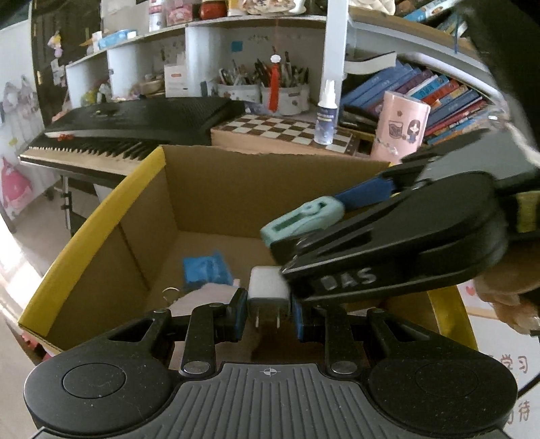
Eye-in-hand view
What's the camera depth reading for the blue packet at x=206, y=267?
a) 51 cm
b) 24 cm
b
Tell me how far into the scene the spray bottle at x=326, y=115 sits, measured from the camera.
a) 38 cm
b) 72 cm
a
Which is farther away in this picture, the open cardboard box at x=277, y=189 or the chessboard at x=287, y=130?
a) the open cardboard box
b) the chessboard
b
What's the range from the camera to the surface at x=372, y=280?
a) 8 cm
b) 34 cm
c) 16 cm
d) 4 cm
a
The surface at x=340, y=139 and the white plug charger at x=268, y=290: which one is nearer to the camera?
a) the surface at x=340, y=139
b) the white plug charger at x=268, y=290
b
